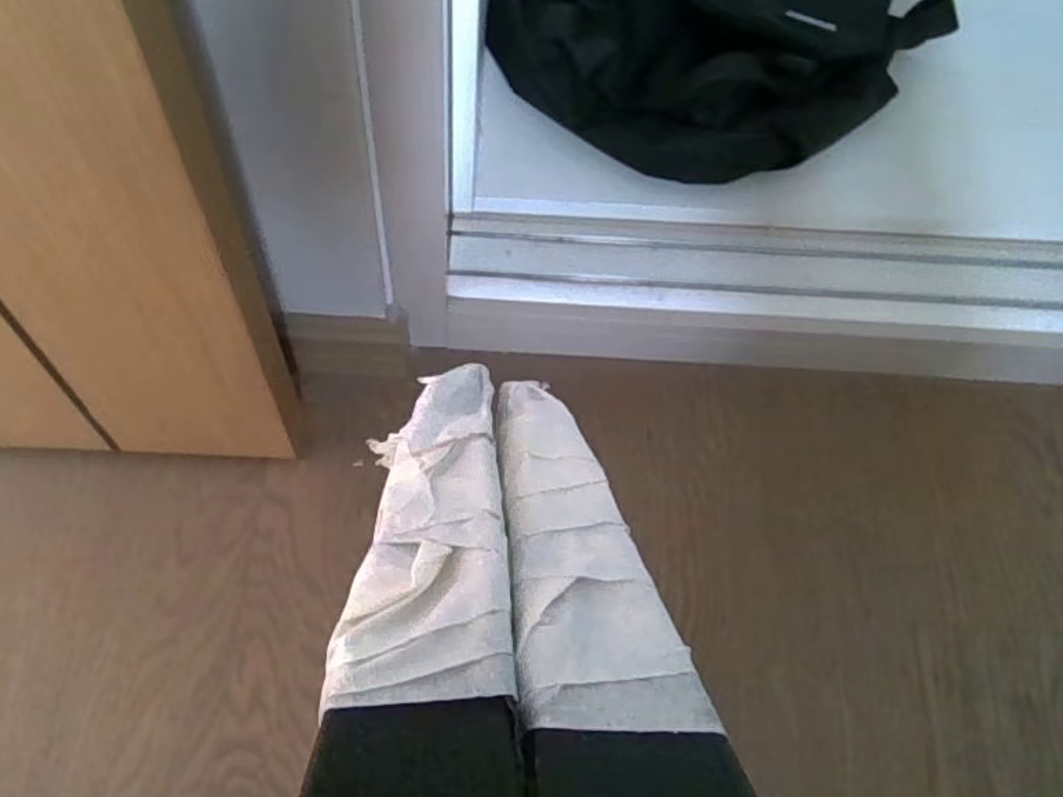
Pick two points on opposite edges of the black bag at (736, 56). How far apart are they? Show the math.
Actual span ≈ 34.9 cm
Edge pixels: (495, 56), (891, 56)
Span in the image = 891 − 495 = 396 px
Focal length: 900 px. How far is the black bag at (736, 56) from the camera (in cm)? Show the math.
Depth = focal length × actual span / span in the image = 900 × 34.9 / 396 = 79.3 cm
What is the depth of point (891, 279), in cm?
76.1
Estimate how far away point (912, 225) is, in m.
0.780
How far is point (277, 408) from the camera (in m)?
0.678
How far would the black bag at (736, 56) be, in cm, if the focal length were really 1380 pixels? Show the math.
Depth = focal length × actual span / span in the image = 1380 × 34.9 / 396 = 121.6 cm
